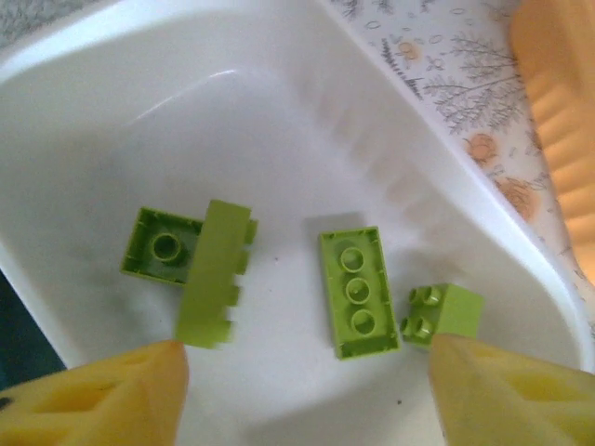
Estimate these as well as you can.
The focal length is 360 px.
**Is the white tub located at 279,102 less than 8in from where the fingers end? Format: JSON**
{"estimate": true}

